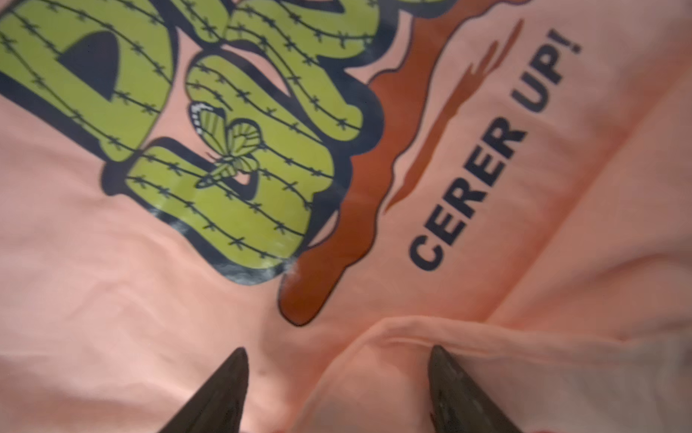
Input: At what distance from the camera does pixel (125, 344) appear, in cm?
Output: Approximately 10.4 centimeters.
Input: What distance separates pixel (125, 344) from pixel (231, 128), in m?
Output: Approximately 0.096 meters.
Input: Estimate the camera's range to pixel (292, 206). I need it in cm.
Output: Approximately 10.4 centimeters.
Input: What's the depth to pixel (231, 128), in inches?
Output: Approximately 4.0 inches.
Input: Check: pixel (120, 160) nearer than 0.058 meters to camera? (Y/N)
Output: N.
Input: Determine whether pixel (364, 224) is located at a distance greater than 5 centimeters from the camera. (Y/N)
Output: Y.
